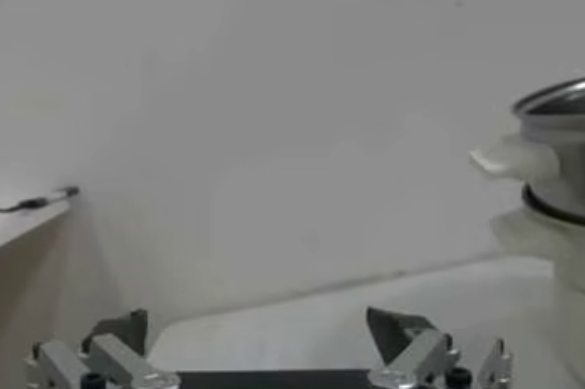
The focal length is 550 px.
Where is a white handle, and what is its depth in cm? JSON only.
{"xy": [520, 160], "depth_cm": 38.6}
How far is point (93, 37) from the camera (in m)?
0.741
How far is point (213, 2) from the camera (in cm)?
70.6
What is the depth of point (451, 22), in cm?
66.6
